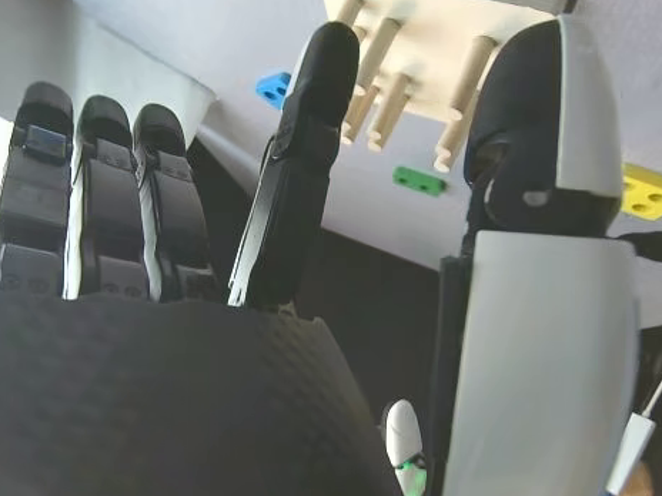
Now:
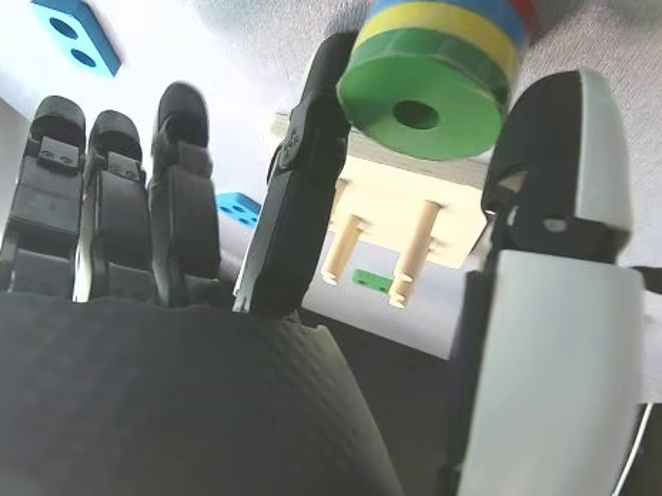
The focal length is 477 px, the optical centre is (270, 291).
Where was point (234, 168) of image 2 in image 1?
[281, 36]
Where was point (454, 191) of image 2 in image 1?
[510, 17]
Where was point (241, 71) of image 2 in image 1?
out of view
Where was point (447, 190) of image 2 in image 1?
[503, 15]
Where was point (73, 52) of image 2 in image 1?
out of view
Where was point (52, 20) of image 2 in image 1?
out of view
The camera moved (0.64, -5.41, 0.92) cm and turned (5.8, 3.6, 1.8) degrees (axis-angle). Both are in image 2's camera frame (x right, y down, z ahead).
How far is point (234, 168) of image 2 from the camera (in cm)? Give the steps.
Match in image 1: (281, 36)
Lens distortion: small
Corrected for the turn = (281, 36) rotated by (-5.8, -3.6, -1.8) degrees = (244, 95)
Disparity in y = 95 - 168 = -73 px
Pixels from centre = 95 - 291 = -196 px
Depth = (focal length · move down - pixels from centre · move ahead) / disparity = (477 · (-5.41) - (-196) · 0.92) / (-73) = (-2580.57 - (-180.32)) / (-73) = -2400.25 / (-73) = 32.9 cm
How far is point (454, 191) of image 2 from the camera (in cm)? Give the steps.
Match in image 1: (510, 17)
Lens distortion: too large to triangulate
Estimated depth ≈ 20.4 cm
